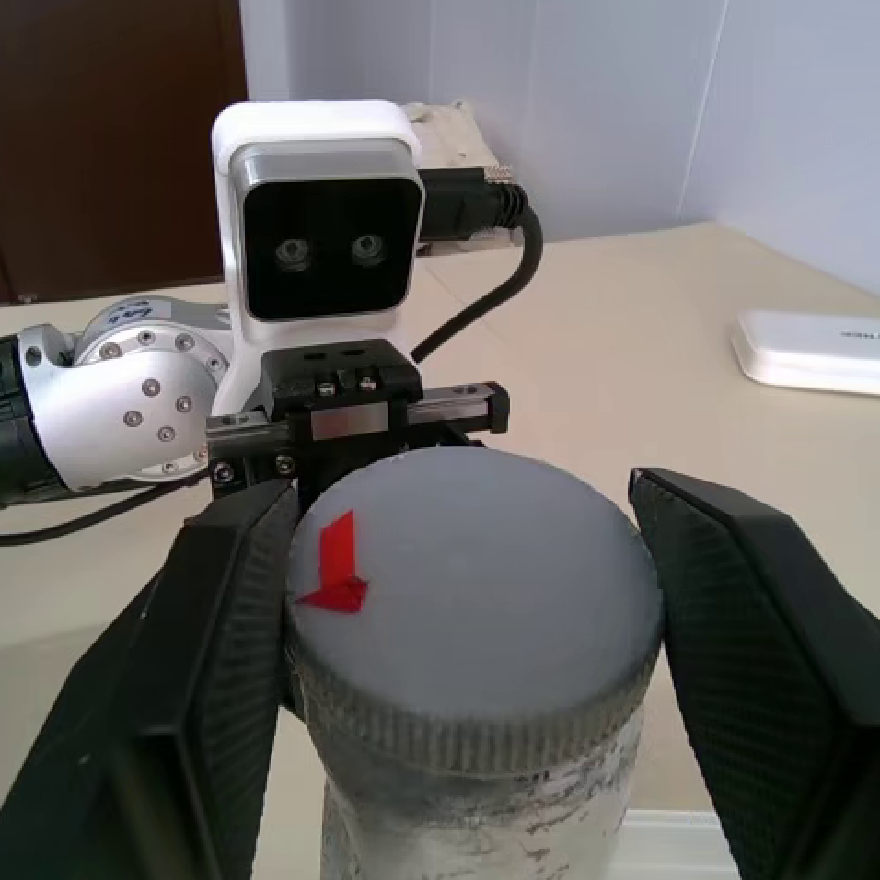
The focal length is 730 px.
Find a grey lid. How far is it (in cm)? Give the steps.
Location: (501, 636)
Opposite edges: (289, 610), (660, 610)
Size in pixels = 660 - 289 = 371 px
Real size ≈ 4.3 cm
Distance from the camera = focal length * real size / size in pixels = 730 * 4.3 / 371 = 8.5 cm
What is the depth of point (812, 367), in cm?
55.8
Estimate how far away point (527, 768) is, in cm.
7.5
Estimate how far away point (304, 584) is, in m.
0.087
